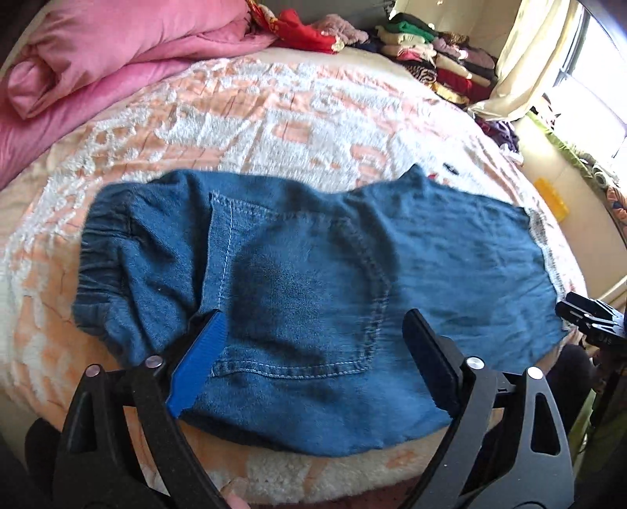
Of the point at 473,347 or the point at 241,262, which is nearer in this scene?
the point at 241,262

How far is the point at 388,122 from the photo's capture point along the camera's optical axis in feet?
1.14

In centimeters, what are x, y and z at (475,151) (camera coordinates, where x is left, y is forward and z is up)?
(-35.3, 40.3, 21.3)

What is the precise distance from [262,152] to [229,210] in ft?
0.41

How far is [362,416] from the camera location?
0.345ft

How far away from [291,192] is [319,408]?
0.441 feet

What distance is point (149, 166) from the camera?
19.1cm

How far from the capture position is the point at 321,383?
0.351 feet

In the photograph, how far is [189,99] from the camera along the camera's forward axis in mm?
264

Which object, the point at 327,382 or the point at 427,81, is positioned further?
the point at 427,81

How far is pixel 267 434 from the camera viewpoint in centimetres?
8.3

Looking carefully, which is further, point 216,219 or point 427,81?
point 427,81

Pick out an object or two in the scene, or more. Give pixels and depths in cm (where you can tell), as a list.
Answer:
- blue denim pants (314, 282): 13.5 cm
- pink quilt (117, 50)
- bed (274, 129): 25.4 cm
- gathered elastic waistband (97, 274)
- stitched back pocket (298, 305): 12.4 cm

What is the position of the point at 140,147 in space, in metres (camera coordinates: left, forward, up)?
(0.194, 0.202, 0.116)

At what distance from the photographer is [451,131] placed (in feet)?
1.45

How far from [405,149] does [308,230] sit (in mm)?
235

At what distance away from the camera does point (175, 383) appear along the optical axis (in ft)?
0.20

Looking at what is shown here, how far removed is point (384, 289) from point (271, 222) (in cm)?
8.2
